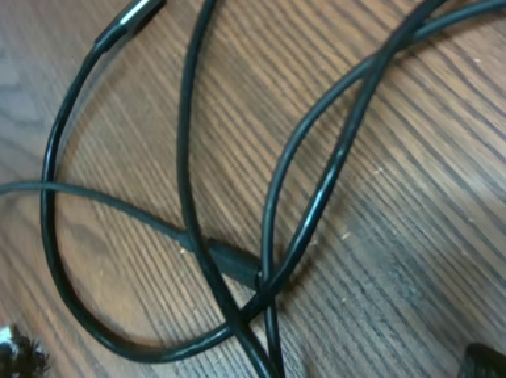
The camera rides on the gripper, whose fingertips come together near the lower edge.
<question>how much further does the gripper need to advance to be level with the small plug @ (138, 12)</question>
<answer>13.0 centimetres in the pointing direction.</answer>
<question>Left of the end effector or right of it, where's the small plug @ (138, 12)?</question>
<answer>Going by the photo, left.</answer>
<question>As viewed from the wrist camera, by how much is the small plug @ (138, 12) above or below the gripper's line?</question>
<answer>It's 7.1 centimetres up.</answer>
